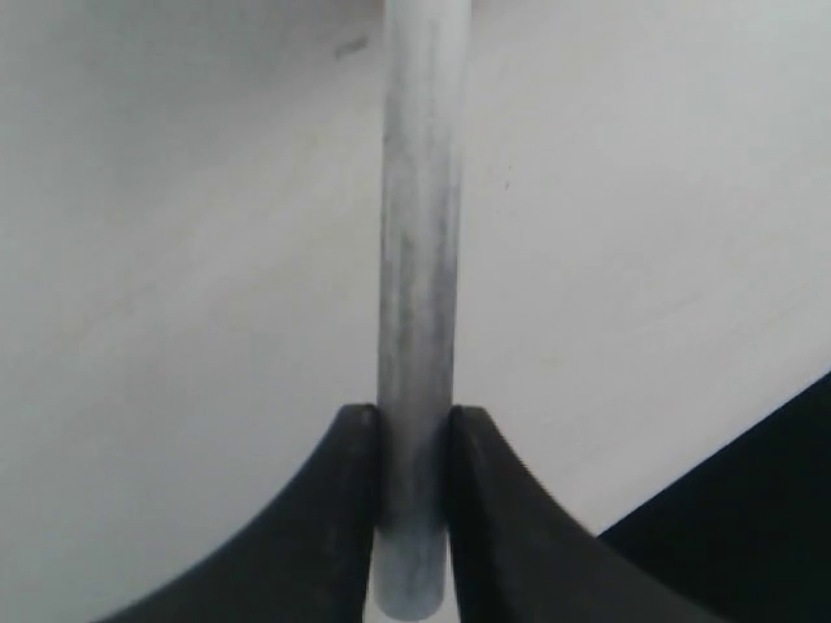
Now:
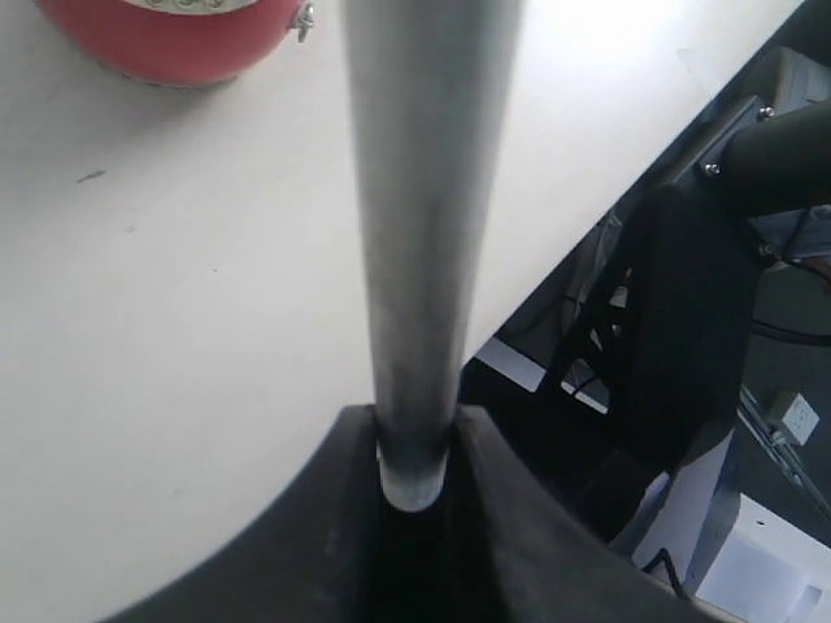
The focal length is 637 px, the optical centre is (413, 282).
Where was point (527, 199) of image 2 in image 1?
out of view
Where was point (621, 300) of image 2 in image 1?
out of view
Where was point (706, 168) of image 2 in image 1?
out of view
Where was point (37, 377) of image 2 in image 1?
[280, 316]
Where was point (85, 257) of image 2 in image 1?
[338, 161]
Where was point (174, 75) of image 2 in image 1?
out of view
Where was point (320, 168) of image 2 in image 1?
[682, 22]
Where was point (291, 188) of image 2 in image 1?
[631, 59]
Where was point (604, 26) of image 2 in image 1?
out of view
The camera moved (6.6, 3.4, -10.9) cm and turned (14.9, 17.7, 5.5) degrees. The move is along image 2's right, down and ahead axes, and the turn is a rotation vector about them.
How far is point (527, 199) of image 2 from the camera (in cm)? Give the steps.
In image 1: out of view, so can't triangulate
Estimated depth: about 41.9 cm
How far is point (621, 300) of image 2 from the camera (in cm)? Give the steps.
In image 1: out of view, so can't triangulate
Estimated depth: about 51.4 cm
